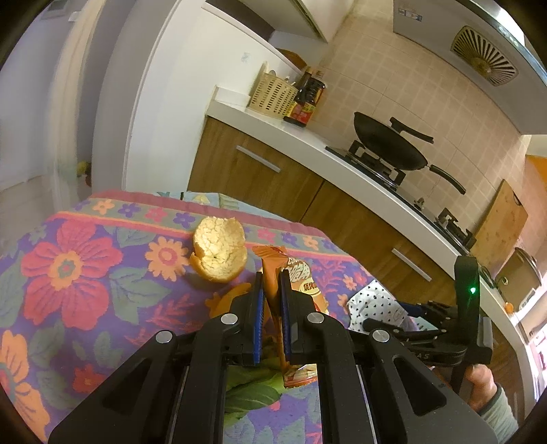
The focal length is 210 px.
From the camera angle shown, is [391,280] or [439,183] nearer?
[391,280]

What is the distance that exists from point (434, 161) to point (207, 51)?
100.9cm

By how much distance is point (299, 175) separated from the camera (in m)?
0.492

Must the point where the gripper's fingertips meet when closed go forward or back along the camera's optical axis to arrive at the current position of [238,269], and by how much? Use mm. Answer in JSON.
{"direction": "forward", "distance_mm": 60}

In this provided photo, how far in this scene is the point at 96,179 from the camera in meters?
0.545

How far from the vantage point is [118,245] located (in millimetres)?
176

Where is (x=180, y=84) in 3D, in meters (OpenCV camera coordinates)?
(-0.226, -0.344, 0.391)

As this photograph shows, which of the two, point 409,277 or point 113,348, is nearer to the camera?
point 113,348

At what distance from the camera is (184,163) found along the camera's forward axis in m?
0.597

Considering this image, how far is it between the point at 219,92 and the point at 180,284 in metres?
0.553

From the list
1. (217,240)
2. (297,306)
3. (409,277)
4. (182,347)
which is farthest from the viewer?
(409,277)

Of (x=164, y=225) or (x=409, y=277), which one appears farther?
(x=409, y=277)

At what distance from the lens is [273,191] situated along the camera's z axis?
1.771ft

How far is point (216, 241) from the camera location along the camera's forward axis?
206 millimetres

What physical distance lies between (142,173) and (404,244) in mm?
684

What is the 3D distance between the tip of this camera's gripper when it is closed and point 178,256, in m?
0.124

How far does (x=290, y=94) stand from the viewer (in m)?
0.671

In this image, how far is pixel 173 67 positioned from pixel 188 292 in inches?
18.69

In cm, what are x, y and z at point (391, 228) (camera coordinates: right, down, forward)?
(27.2, 0.7, 42.8)

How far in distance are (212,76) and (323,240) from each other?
1.686 feet

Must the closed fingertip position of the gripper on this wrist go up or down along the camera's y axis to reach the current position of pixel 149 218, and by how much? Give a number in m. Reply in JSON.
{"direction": "up", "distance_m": 0.044}

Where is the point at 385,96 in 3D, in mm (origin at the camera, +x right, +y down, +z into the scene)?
(530, -614, 749)

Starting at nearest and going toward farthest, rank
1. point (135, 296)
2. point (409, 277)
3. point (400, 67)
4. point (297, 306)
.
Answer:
point (297, 306)
point (135, 296)
point (409, 277)
point (400, 67)

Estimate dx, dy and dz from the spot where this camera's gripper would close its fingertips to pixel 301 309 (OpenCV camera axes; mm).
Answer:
(12, 1, -46)

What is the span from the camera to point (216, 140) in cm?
56.5

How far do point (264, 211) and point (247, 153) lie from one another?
25.4 centimetres

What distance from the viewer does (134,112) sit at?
340 millimetres
